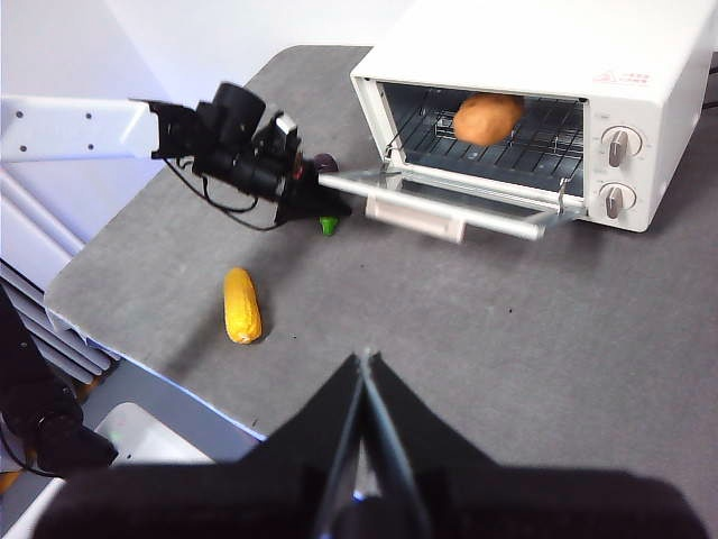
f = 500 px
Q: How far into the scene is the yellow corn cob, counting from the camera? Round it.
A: 26 inches
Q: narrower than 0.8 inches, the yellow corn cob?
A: no
